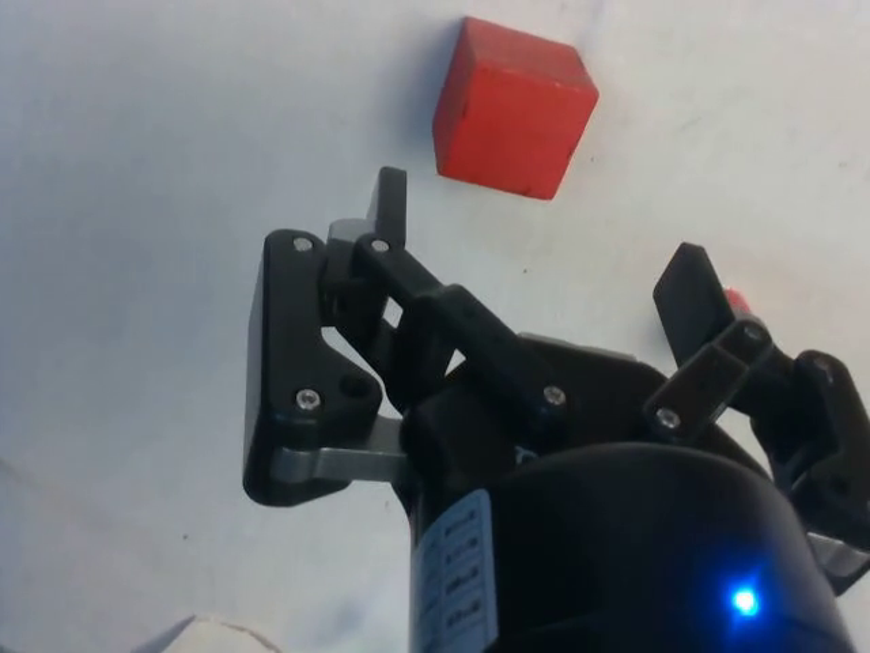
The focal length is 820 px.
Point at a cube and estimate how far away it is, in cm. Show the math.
Position in the image: (513, 108)
Edge pixels: (492, 187), (536, 37)
Apparent size = √((536 - 492)² + (187 - 37)²) = 156 px
Actual size ≈ 6.5 cm
Distance from the camera = focal length × actual size / apparent size = 820 × 6.5 / 156 = 34.2 cm
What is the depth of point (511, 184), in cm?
34.2
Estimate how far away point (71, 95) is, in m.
0.36
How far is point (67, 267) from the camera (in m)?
0.41
